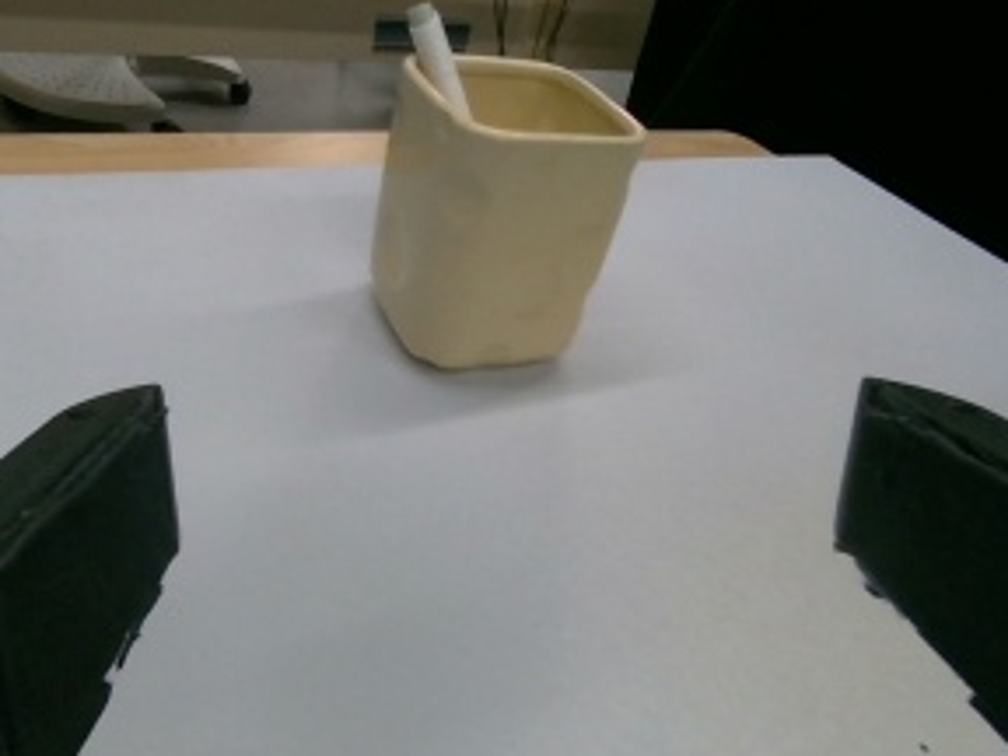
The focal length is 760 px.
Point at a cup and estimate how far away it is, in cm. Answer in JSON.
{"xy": [509, 173], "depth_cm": 26.3}
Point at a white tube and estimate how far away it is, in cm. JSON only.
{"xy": [425, 29], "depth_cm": 29.3}
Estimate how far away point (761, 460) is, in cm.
32.1
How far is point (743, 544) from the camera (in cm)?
28.1
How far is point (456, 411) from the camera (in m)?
0.31
